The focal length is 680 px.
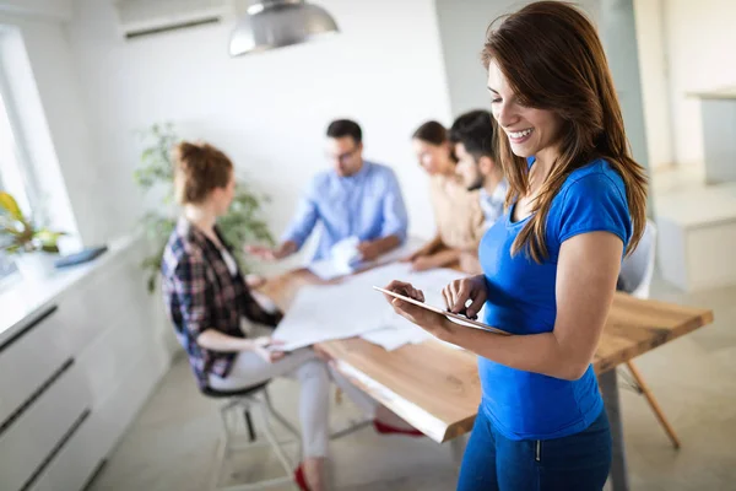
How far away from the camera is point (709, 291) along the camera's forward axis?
373 centimetres

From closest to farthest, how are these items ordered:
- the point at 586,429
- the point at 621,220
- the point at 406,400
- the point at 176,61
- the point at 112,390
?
1. the point at 621,220
2. the point at 586,429
3. the point at 406,400
4. the point at 112,390
5. the point at 176,61

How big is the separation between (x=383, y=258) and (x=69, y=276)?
1.49 meters

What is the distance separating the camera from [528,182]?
4.25ft

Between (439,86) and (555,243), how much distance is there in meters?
3.47

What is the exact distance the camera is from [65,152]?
391 centimetres

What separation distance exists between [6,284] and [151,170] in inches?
47.3

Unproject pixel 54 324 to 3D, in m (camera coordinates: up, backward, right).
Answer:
(-0.33, -2.88, -1.32)

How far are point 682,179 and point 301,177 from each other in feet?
7.48

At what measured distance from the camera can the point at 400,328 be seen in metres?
2.12

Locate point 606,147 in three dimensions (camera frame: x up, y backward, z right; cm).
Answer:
(16, -112, 39)

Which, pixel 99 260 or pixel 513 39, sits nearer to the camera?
pixel 513 39

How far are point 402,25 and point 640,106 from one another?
1.57m

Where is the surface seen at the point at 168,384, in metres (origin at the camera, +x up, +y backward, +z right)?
(-0.83, -4.07, -1.19)

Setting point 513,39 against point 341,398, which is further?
point 341,398

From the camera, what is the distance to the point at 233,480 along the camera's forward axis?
288 cm

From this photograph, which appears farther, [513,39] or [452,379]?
[452,379]

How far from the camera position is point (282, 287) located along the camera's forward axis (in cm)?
290

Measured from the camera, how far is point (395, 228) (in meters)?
3.29

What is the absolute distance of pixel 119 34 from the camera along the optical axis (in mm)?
4207

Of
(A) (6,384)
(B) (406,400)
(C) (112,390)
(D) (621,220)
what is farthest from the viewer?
(C) (112,390)

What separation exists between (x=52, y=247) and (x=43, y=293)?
1.09 feet

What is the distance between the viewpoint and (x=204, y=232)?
8.37 ft
